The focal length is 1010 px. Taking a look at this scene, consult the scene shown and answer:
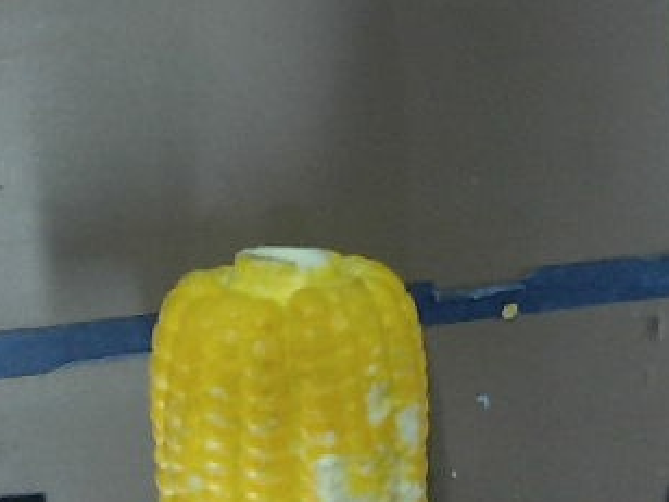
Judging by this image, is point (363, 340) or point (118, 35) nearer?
point (363, 340)

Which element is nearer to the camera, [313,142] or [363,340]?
[363,340]

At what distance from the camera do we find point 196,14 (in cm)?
20.0

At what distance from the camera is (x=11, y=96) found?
0.20 m

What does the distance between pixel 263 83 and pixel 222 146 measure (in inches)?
0.61

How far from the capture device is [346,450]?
0.18 metres

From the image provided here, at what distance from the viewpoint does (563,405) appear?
8.99 inches

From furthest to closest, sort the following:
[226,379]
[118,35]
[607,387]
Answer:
[607,387]
[118,35]
[226,379]

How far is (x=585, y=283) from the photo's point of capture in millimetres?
223

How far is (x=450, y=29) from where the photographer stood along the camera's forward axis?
0.21 meters

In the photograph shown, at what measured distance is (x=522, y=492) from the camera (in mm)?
232

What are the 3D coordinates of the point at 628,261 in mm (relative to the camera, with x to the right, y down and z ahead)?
(63, 2, 223)

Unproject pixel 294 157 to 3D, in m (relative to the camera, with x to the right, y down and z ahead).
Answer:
(-0.008, -0.019, 0.209)

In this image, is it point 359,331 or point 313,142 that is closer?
point 359,331

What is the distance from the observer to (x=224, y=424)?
0.17 m

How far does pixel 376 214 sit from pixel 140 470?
0.07 m

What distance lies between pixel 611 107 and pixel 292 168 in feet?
0.23

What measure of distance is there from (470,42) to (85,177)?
84mm

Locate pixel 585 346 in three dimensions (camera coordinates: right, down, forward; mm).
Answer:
(54, 20, 226)

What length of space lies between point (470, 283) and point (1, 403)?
103 millimetres

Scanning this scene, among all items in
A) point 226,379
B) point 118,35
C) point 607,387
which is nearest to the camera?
point 226,379

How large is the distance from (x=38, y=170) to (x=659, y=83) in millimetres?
131

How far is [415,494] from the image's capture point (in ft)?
0.62
